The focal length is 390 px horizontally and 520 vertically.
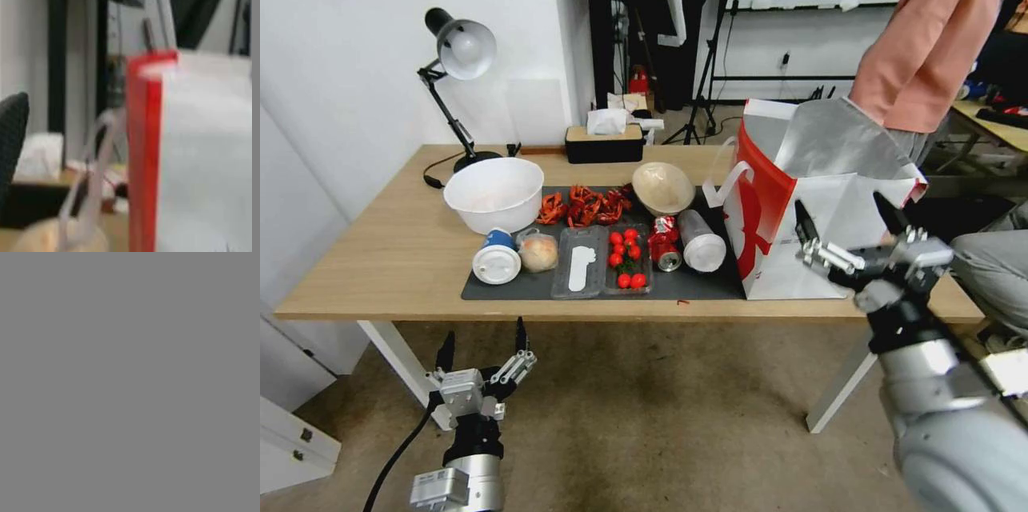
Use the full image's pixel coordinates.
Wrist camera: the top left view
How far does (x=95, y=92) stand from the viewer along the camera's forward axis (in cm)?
152.0

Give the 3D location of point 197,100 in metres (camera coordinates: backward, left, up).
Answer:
(-0.203, -0.038, 0.010)

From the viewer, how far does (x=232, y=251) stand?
21.5 cm

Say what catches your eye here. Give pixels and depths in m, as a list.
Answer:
- bag [247,215]: 0.212 m

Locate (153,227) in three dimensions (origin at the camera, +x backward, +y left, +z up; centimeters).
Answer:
(-21.7, -1.5, -4.2)

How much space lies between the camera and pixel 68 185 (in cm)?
79.1

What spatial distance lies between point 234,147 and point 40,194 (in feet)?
2.08

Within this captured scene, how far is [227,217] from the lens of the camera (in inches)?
8.37

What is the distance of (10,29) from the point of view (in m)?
0.92

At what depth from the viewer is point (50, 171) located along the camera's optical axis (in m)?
0.83

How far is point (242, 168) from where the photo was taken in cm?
20.7

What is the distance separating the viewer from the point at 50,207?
0.79m
